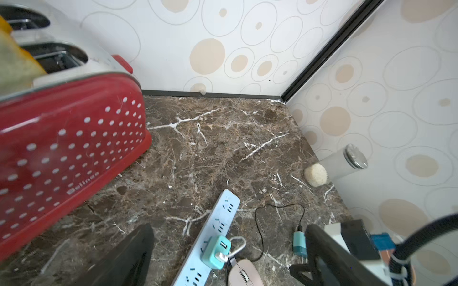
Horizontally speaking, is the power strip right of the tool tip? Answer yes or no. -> no
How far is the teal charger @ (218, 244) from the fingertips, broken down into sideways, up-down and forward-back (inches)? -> 0.5 left, 6.4 down and 3.8 forward
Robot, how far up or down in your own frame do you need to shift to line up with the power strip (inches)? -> 8.3 down
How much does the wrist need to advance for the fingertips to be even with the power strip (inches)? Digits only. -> 3.2
